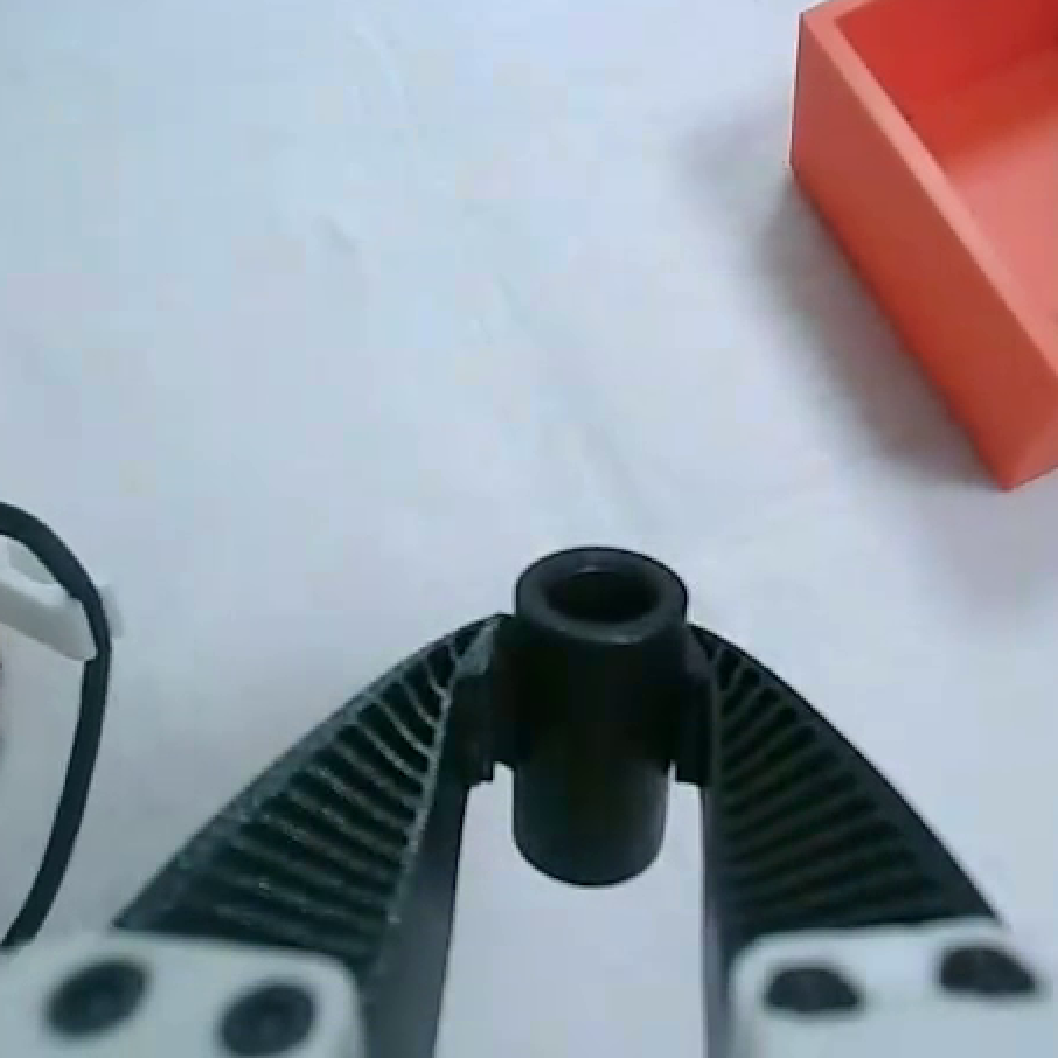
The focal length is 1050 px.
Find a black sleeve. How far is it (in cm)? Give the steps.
Position in the image: (594, 746)
Edges: (603, 547), (603, 886)
Size in pixels = 886 - 547 = 339 px
Real size ≈ 4.5 cm
Distance from the camera = focal length * real size / size in pixels = 1050 * 4.5 / 339 = 13.9 cm
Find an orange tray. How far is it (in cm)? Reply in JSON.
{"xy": [1024, 216], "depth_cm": 25.5}
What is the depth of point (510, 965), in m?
0.211
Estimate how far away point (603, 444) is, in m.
0.248
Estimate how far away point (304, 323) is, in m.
0.269
